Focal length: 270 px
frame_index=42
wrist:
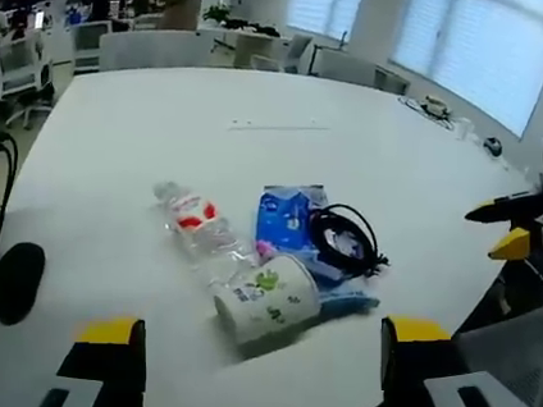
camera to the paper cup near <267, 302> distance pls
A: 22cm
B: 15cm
A
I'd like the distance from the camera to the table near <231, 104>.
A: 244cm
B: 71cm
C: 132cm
B
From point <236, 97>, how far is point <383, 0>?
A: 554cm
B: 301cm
B
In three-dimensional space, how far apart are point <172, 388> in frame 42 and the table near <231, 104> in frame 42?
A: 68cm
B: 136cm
A
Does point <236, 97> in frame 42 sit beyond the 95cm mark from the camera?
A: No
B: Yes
A
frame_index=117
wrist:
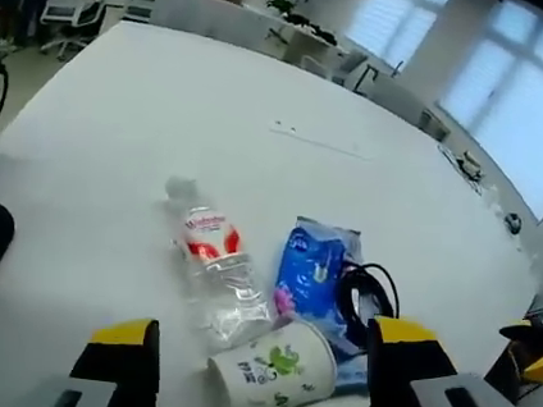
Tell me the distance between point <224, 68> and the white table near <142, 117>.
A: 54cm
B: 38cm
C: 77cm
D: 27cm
B
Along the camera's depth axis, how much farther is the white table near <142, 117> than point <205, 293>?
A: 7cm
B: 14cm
B
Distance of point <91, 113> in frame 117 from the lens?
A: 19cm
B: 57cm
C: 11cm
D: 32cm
D
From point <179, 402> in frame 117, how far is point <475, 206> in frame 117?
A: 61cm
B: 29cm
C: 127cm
C
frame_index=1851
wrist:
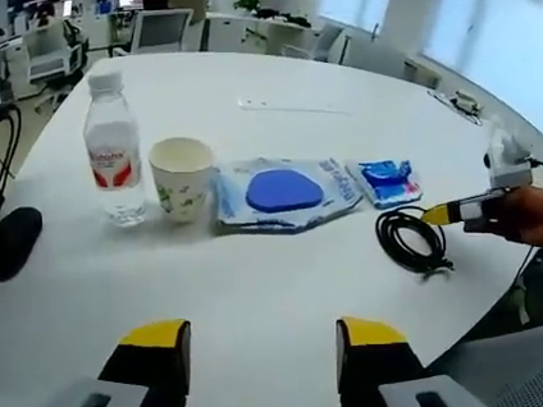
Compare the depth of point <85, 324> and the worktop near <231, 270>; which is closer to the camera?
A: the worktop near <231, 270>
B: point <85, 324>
B
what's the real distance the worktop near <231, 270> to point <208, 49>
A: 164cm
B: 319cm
B
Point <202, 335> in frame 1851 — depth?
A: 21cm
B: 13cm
A
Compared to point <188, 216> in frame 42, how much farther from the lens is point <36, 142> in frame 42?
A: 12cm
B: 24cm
A
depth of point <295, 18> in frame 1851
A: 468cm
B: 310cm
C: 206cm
B
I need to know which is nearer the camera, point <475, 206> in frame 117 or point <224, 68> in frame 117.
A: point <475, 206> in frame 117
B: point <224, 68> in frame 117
B
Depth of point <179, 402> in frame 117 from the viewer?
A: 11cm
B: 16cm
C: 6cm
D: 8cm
B
